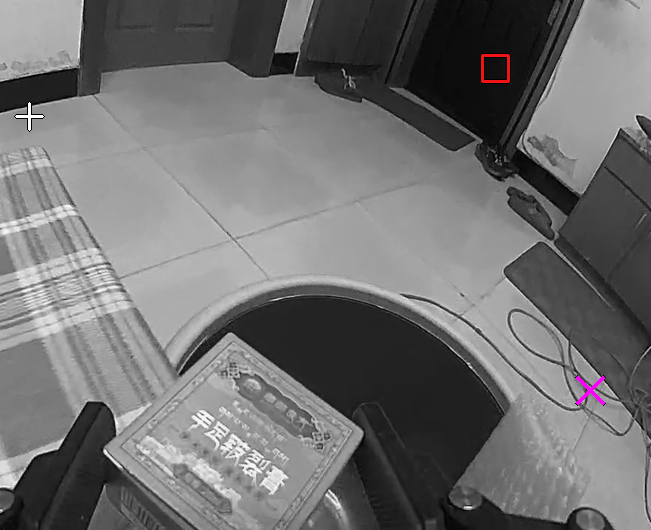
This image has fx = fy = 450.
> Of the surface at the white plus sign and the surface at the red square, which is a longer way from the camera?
surface at the red square
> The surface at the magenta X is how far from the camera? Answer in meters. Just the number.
1.20
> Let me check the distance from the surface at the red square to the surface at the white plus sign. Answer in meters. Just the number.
2.33
